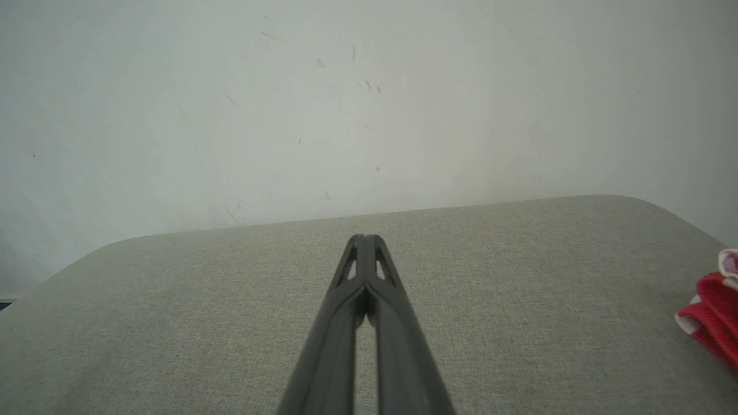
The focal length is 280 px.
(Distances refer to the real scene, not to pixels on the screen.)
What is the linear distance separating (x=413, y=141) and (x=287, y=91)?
259 mm

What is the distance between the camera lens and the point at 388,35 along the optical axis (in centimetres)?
47.4

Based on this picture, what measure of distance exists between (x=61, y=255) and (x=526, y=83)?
1.40 metres

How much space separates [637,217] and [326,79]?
1.729ft

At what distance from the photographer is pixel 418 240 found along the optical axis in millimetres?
382

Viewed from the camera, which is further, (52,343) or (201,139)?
(201,139)

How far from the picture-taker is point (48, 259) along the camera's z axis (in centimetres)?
91.7

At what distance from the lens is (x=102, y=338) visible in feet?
0.99

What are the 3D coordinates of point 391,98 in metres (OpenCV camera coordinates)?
(0.044, -0.197, 0.522)

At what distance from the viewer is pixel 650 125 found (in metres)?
0.48

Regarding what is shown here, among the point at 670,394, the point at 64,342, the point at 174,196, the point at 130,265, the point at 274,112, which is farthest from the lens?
the point at 174,196

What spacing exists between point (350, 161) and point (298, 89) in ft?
0.55

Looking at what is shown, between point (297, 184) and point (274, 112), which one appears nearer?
point (274, 112)

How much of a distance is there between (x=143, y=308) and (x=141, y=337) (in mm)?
56

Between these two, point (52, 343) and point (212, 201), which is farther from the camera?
point (212, 201)

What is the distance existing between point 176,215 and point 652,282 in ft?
2.97

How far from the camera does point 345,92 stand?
0.53 m

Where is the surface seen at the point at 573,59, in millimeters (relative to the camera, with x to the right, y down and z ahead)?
(336, -239, 452)

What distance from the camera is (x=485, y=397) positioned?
19.7 cm

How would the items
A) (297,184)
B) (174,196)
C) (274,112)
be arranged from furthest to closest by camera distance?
1. (174,196)
2. (297,184)
3. (274,112)

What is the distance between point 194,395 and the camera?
0.755 ft

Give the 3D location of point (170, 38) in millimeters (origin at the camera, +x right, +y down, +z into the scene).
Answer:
(-372, -317, 525)

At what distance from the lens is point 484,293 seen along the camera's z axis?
0.912 ft
